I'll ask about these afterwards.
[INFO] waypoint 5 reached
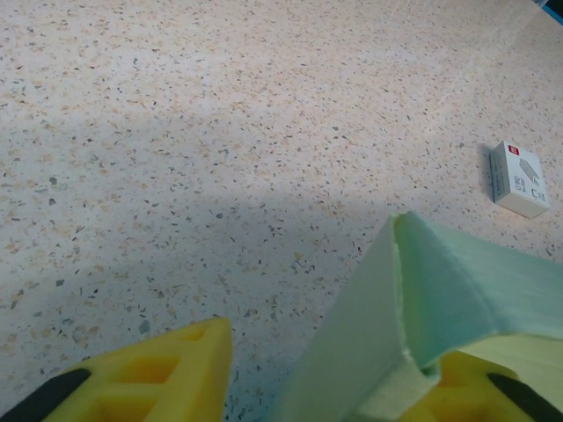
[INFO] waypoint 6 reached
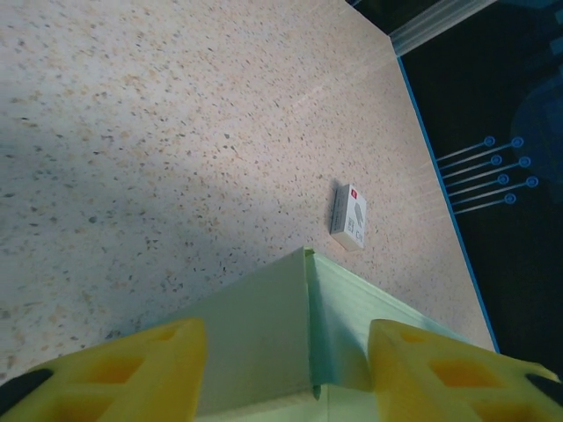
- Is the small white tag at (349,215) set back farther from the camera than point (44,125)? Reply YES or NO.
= YES
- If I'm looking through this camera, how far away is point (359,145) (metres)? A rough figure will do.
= 0.40
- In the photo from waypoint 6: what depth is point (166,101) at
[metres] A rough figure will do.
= 0.21
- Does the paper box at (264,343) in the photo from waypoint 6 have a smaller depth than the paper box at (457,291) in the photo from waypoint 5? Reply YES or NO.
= NO
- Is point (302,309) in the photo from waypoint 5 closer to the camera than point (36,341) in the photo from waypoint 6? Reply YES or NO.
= NO
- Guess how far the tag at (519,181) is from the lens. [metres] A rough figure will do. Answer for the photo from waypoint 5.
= 0.24
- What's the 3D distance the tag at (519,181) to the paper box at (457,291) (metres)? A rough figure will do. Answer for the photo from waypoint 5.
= 0.22
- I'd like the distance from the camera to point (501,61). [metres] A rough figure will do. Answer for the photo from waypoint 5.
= 0.38
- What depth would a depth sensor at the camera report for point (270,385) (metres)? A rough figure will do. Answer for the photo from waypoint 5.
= 0.14
